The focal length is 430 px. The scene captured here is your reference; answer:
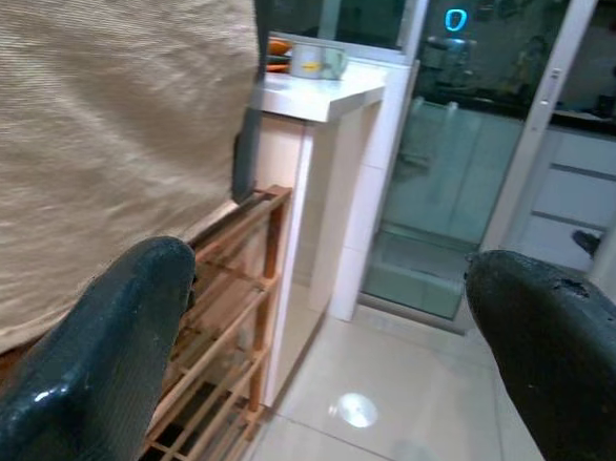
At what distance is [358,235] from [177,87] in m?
0.919

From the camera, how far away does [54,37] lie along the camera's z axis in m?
0.260

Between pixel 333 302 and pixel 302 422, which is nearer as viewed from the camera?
pixel 302 422

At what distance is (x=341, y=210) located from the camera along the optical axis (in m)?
1.081

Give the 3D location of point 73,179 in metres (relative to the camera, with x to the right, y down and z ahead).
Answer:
(-0.169, -0.037, 0.299)

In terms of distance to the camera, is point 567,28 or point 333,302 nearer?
point 567,28

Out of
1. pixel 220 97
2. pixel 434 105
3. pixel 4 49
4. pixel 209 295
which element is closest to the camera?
pixel 4 49

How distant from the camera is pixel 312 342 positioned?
1.242m

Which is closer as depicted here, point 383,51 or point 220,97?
point 220,97

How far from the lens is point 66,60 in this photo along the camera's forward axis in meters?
0.272

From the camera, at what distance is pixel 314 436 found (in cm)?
98.9

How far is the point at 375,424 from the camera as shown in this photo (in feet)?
3.389

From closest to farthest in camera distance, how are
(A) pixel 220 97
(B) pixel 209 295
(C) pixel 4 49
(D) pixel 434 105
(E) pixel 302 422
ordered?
(C) pixel 4 49, (A) pixel 220 97, (B) pixel 209 295, (E) pixel 302 422, (D) pixel 434 105

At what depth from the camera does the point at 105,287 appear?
0.229ft

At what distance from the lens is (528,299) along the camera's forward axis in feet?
0.259

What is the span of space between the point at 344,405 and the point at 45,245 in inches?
36.36

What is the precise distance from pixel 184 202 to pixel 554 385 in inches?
16.29

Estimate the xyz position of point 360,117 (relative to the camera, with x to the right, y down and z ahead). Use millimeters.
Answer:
(121, -265, 993)

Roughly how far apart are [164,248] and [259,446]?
992mm

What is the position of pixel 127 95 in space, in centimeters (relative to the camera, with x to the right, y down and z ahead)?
(-14.2, -10.6, 32.7)

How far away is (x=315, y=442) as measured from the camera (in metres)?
0.977

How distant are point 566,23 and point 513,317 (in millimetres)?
1257

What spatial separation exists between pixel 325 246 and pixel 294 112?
0.404 m
